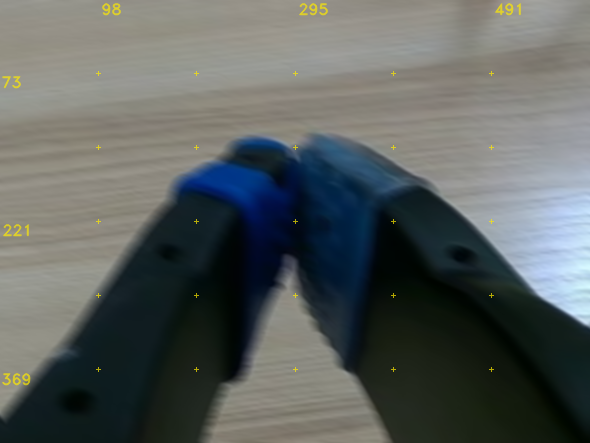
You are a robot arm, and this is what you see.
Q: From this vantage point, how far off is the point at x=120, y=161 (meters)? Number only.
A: 0.307
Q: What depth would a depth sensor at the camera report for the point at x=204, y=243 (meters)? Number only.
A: 0.085
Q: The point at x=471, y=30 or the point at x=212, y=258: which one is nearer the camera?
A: point at x=212, y=258
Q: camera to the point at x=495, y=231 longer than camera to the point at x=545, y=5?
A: No.
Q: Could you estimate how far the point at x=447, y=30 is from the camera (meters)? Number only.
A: 0.343
